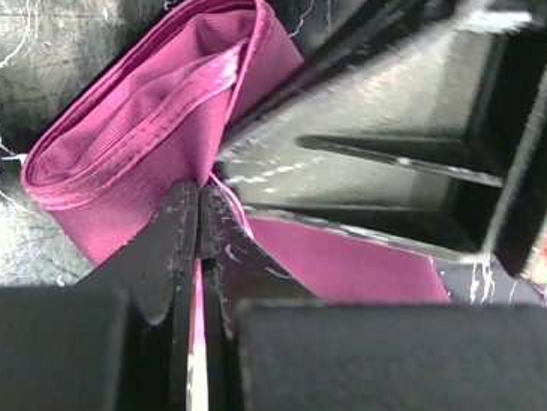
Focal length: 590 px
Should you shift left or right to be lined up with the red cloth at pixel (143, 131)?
left
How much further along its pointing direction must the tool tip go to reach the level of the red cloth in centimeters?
0.7 centimetres
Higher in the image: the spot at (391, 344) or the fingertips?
the fingertips
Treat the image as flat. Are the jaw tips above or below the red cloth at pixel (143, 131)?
below
